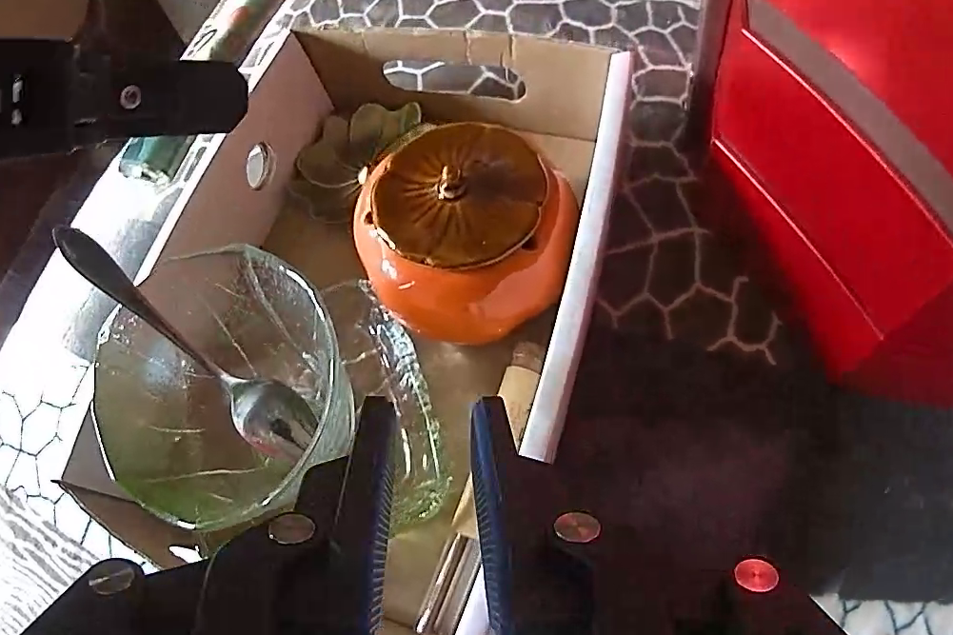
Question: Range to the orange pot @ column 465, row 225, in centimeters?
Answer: 21 cm

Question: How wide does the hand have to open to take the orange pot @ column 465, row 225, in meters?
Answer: 0.08 m

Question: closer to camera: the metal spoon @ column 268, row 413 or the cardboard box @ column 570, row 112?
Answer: the metal spoon

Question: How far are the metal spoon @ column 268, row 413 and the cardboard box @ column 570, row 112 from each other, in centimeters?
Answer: 20 cm

